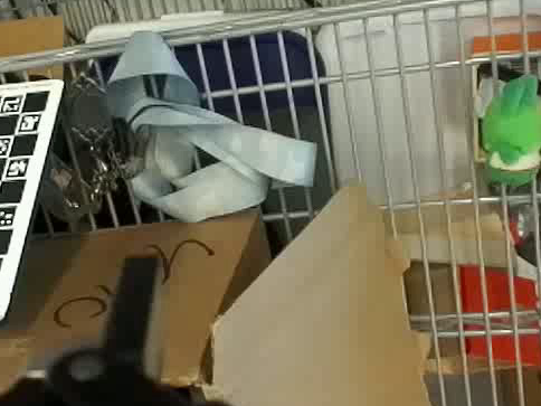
I'm trying to figure out if the spot at pixel (98, 249) or the spot at pixel (218, 295) is closer to the camera. Which? Answer in JSON.
Answer:
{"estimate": "spot at pixel (218, 295)"}
How far off is the spot at pixel (98, 143) from whoever took this picture? I need it in centimeters. Answer in JSON.
Answer:
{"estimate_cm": 63.9}
How far away from the viewer does the spot at pixel (197, 154) sit? I need it in centimeters. Answer in JSON.
Answer:
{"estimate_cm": 63.4}
Need depth of the spot at pixel (333, 76) from the camera. I need it in centimeters. Answer in JSON.
Answer:
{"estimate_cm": 97.0}
does the spot at pixel (405, 374) exceed 29 centimetres in distance from the camera
Answer in JSON.
Answer:
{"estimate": true}
how far between the spot at pixel (405, 374) and the spot at pixel (98, 249)
I need it in centimeters. Answer in JSON.
Answer:
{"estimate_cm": 25.8}
Roughly how far is the spot at pixel (218, 295) from the spot at pixel (197, 154) in the actual scene? I need it in centimeters. Answer in JSON.
Answer:
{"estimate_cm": 12.9}
